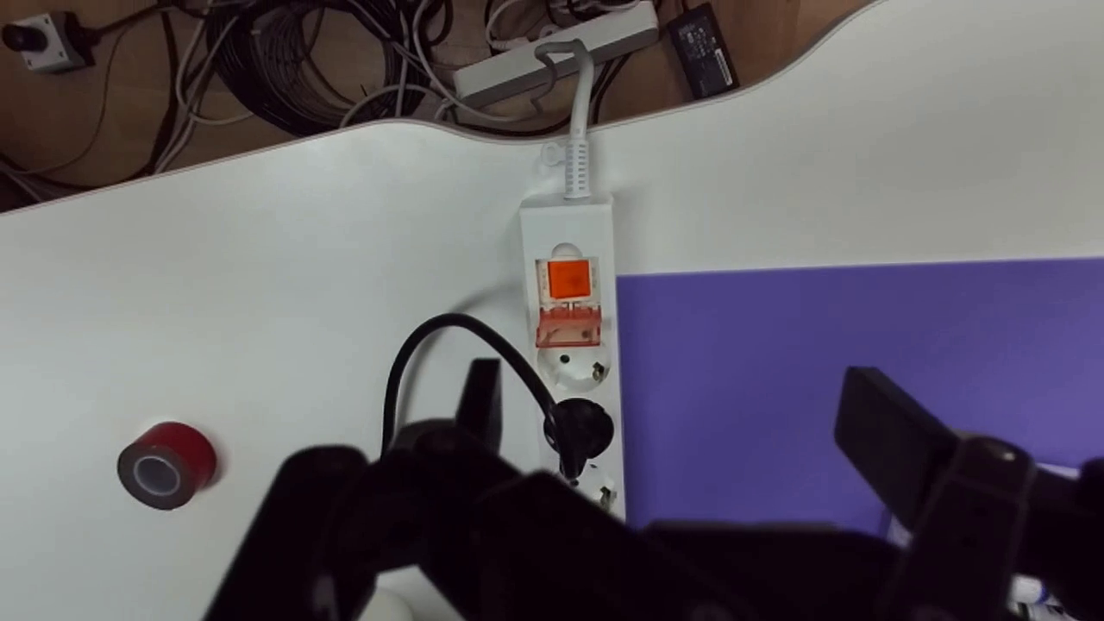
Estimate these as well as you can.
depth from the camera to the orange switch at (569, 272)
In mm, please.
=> about 328 mm
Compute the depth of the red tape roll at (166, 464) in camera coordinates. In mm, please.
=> about 406 mm
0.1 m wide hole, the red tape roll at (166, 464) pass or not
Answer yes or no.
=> yes
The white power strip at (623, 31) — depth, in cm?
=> about 94 cm
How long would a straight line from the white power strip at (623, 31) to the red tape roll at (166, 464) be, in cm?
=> about 82 cm
